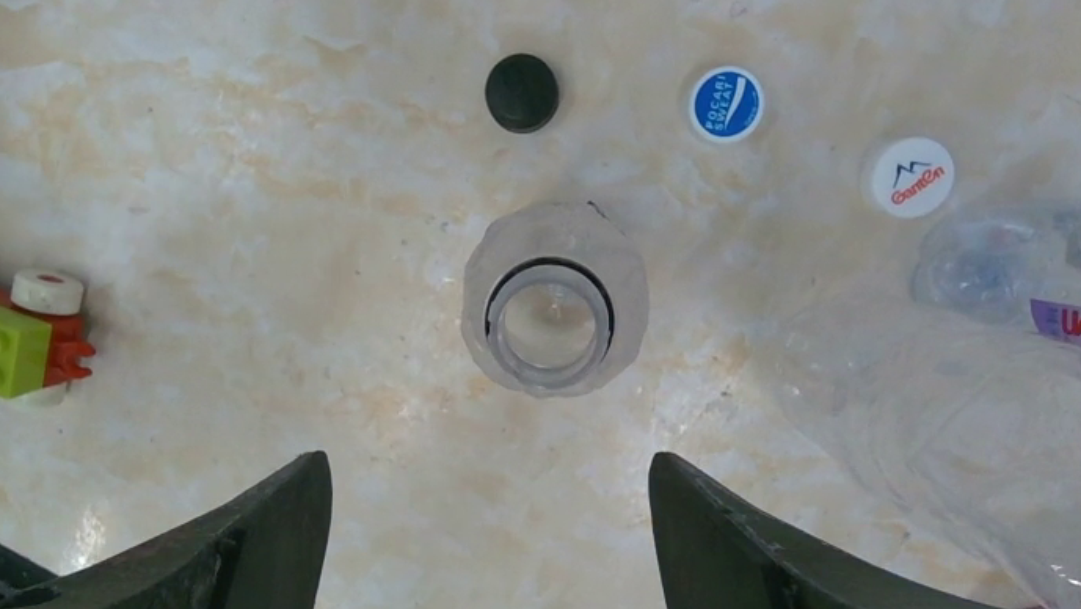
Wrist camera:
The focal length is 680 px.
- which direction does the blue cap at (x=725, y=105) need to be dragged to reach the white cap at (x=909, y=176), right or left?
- right
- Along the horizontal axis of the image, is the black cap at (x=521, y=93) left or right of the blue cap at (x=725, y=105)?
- left
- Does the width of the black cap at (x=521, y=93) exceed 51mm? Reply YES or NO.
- NO
